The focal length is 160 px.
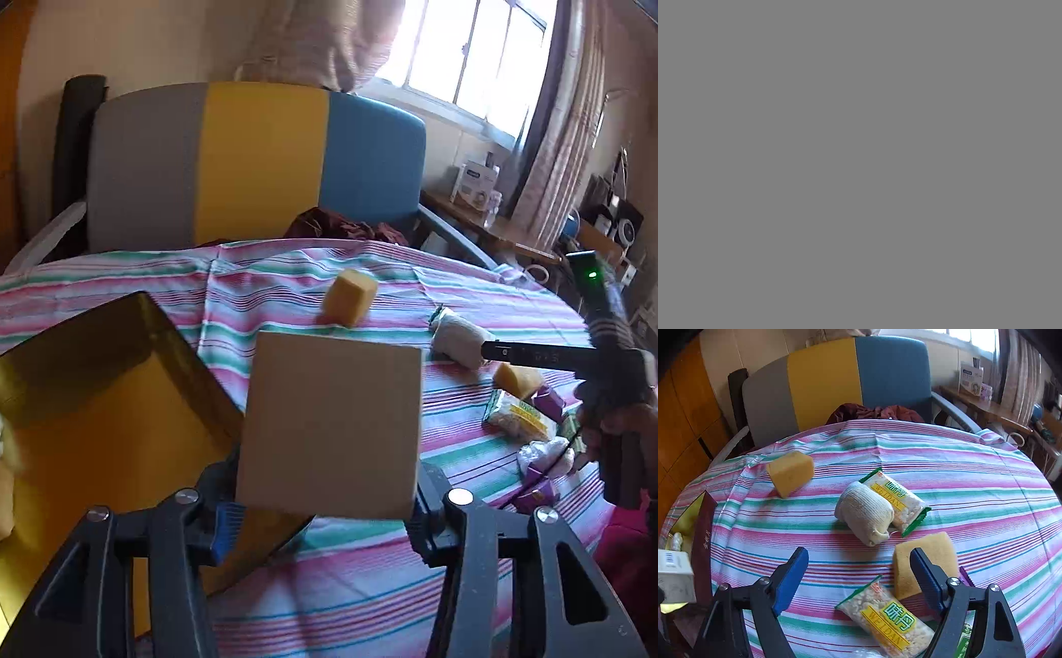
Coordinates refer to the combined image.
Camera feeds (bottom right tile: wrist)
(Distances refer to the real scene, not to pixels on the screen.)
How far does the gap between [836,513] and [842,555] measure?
5.4 centimetres

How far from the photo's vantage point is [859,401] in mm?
710

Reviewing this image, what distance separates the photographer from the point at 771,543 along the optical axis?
0.643ft

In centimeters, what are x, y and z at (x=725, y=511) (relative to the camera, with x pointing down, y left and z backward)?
(3.1, 29.5, -24.6)

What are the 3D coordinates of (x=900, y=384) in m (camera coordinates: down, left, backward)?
(-0.563, -0.205, -0.639)

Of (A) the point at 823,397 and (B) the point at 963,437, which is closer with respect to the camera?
(B) the point at 963,437

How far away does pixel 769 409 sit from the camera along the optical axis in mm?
727

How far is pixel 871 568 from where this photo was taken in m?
0.17

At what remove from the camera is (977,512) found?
7.72 inches

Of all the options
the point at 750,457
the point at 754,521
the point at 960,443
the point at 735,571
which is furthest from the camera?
the point at 750,457

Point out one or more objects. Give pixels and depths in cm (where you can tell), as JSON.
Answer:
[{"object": "box", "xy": [673, 575]}, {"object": "striped tablecloth", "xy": [961, 481], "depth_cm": 24.1}, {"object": "rolled white cloth", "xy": [864, 514], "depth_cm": 17.0}, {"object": "yellow sponge", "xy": [940, 549], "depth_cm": 13.8}, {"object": "purple packet", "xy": [965, 576], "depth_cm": 12.2}]

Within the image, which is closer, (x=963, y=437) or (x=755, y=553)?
(x=755, y=553)

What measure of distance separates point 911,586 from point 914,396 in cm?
85.0

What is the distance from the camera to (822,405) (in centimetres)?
72.6

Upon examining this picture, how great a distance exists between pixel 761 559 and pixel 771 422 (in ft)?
2.96

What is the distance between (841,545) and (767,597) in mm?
137

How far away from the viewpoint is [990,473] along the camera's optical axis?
249 millimetres

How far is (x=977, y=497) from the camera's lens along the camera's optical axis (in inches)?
8.50
